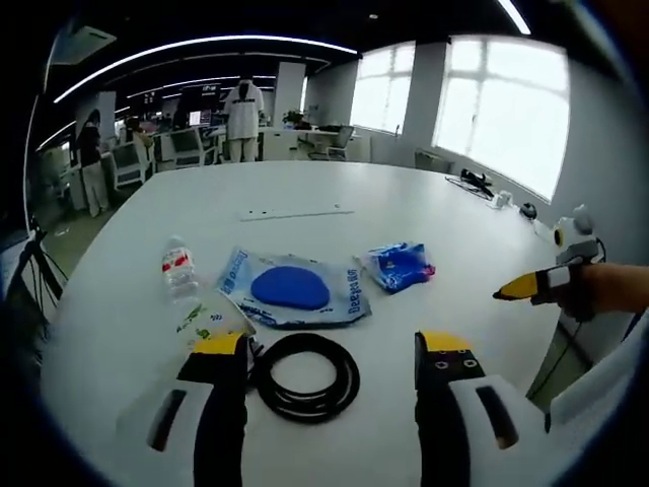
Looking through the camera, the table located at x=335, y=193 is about 0.674 metres away.
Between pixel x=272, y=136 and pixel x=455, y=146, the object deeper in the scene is pixel x=272, y=136.
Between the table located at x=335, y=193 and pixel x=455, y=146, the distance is 2.427 metres.
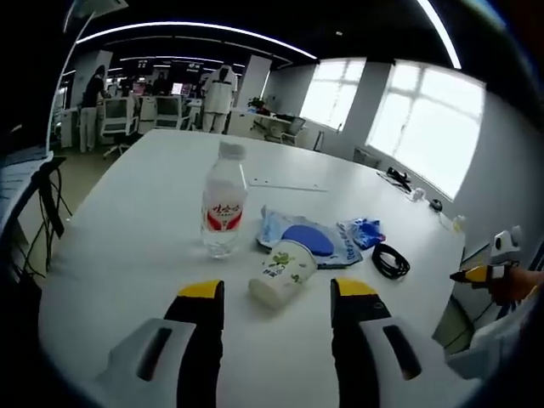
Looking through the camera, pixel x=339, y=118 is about 3.324 metres away.
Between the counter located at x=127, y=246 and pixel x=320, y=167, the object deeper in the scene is pixel x=320, y=167.
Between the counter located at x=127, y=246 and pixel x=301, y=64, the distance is 6.199 metres.
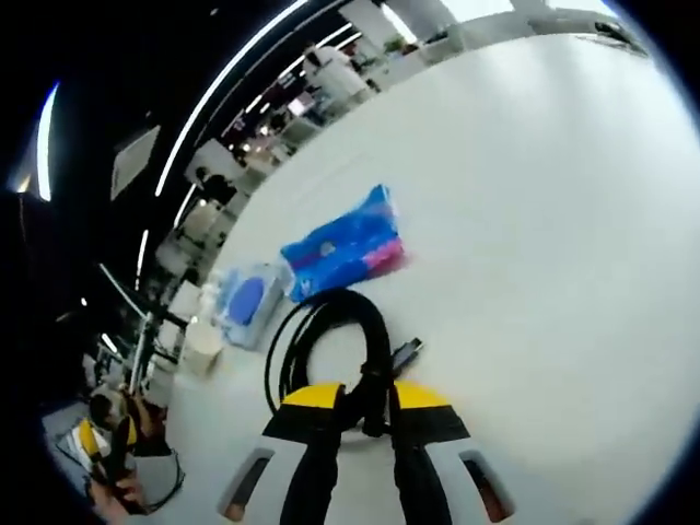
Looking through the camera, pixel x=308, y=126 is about 2.191 metres away.
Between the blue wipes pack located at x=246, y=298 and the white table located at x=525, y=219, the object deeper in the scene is the blue wipes pack.
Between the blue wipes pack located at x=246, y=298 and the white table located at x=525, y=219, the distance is 0.344 metres.
